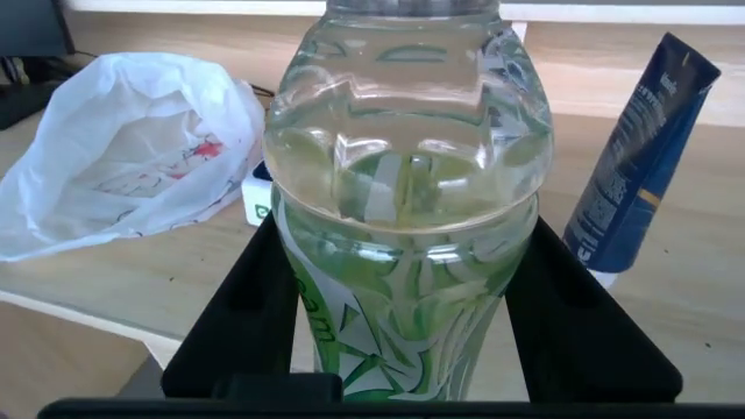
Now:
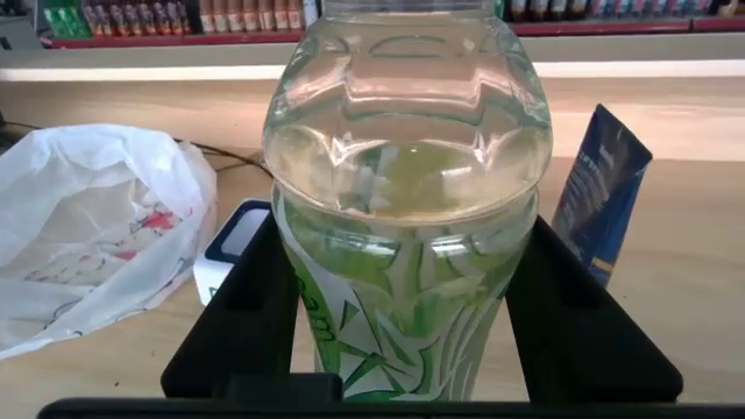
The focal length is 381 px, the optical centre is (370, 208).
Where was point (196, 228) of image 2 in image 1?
[244, 156]
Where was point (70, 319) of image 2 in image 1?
[131, 221]
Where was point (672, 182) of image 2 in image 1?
[733, 147]
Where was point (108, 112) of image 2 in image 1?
[165, 50]
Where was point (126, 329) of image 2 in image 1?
[179, 237]
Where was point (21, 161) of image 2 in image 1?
[89, 84]
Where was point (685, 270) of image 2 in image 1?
[734, 231]
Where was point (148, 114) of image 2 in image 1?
[201, 53]
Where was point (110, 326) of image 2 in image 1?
[165, 233]
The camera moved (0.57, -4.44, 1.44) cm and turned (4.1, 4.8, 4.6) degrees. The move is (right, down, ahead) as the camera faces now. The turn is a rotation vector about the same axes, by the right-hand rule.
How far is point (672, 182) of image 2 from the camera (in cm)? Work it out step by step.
In image 1: (733, 147)
Lens distortion: small
Without the rotation = (733, 147) rotated by (-4.1, -4.8, -4.6) degrees = (669, 153)
Disparity in y = 153 − 182 = -29 px
Pixels from centre = 153 − 208 = -55 px
Depth = (focal length × move down − pixels from centre × move ahead) ÷ disparity = (381 × (-4.44) − (-55) × 1.44) ÷ (-29) = (-1691.64 − (-79.2)) ÷ (-29) = -1612.44 ÷ (-29) = 55.6 cm
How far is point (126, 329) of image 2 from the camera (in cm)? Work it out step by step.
In image 1: (179, 237)
Lens distortion: small
Without the rotation = (179, 237) rotated by (-4.1, -4.8, -4.6) degrees = (139, 284)
Disparity in y = 284 − 329 = -45 px
Pixels from centre = 284 − 208 = 76 px
Depth = (focal length × move down − pixels from centre × move ahead) ÷ disparity = (381 × (-4.44) − 76 × 1.44) ÷ (-45) = (-1691.64 − 109.44) ÷ (-45) = -1801.08 ÷ (-45) = 40.0 cm
